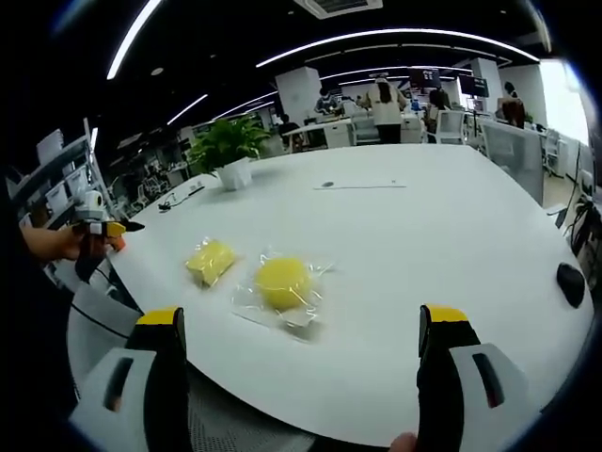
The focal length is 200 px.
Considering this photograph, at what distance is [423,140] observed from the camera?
2325 mm

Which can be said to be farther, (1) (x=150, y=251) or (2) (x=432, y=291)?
(1) (x=150, y=251)

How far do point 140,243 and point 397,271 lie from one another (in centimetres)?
95.2

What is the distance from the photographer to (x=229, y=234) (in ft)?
1.697

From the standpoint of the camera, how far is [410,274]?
26.2 cm

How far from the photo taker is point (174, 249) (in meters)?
0.527

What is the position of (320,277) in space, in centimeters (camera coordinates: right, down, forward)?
(2.9, 8.9, 31.1)

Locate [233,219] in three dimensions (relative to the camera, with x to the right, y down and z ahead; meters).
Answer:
(-0.213, -0.008, 0.591)

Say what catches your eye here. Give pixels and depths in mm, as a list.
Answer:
- round block [282, 282]: 266 mm
- squarish block [211, 260]: 363 mm

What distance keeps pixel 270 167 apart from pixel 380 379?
1089 mm

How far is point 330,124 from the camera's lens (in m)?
2.848

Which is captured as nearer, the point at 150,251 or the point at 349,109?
the point at 150,251

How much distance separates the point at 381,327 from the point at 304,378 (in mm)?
112

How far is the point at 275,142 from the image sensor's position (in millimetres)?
4790

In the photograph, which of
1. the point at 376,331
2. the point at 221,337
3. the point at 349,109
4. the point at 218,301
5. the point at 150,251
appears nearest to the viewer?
the point at 376,331

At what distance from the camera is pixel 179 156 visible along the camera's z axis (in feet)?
16.932

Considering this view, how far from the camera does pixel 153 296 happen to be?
34.8cm

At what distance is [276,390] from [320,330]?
0.099 meters
